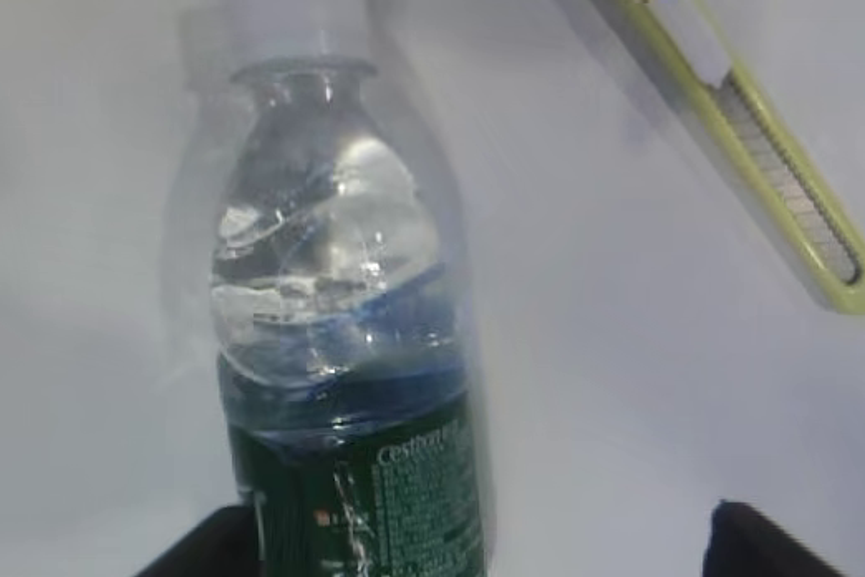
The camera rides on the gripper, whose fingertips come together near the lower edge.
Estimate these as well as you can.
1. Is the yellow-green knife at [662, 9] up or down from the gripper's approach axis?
up
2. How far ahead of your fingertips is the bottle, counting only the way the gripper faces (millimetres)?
70
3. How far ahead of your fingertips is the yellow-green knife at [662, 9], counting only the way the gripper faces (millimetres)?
120
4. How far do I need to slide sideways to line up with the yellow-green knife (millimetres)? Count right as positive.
45
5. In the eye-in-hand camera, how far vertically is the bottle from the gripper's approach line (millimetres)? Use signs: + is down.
-15
